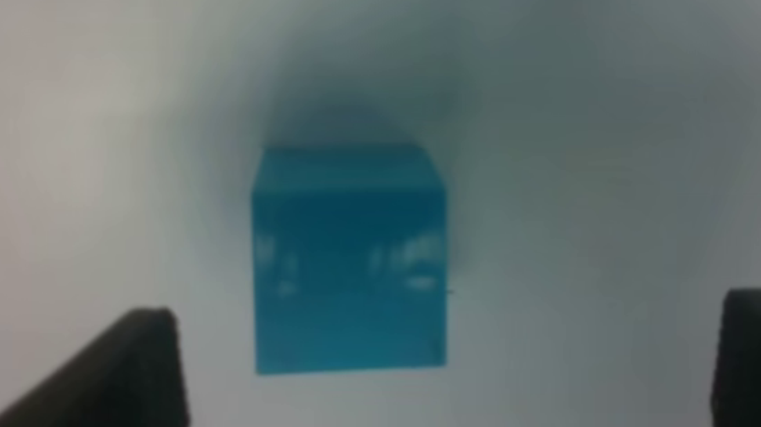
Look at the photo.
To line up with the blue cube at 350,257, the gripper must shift left.
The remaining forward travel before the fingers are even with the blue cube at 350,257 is 5 centimeters.
